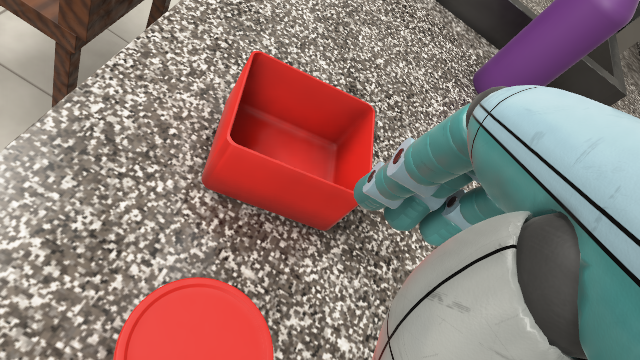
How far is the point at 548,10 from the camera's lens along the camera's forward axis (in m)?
0.658

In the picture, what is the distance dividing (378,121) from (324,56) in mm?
114

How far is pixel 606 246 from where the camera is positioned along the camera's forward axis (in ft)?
0.231

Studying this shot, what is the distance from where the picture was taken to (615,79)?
0.873 metres

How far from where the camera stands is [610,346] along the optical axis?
2.57 inches

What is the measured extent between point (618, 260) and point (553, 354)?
0.072 feet

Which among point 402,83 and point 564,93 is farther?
point 402,83

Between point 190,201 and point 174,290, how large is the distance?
0.392 feet

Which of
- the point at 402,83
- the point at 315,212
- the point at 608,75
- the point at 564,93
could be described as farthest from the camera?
the point at 608,75

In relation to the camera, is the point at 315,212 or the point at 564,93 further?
the point at 315,212

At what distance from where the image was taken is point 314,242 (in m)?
0.463

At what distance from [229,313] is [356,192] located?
15.2 centimetres

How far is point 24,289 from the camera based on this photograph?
1.070 ft

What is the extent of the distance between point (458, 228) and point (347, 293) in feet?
0.796

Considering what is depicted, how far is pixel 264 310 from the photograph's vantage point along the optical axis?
0.403 meters

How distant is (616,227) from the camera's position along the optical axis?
71 millimetres

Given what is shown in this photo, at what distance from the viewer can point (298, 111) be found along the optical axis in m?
0.501

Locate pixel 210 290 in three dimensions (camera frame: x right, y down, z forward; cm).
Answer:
(-7.8, 7.9, 32.9)

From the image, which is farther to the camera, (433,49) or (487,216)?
(433,49)

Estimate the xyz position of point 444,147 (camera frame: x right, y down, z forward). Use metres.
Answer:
(0.042, -0.011, 0.157)

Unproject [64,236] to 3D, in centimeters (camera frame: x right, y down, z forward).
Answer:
(-19.7, 4.4, 35.5)

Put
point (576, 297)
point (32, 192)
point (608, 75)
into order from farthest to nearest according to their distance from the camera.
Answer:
point (608, 75) > point (32, 192) > point (576, 297)

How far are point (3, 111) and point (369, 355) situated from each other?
4.308ft
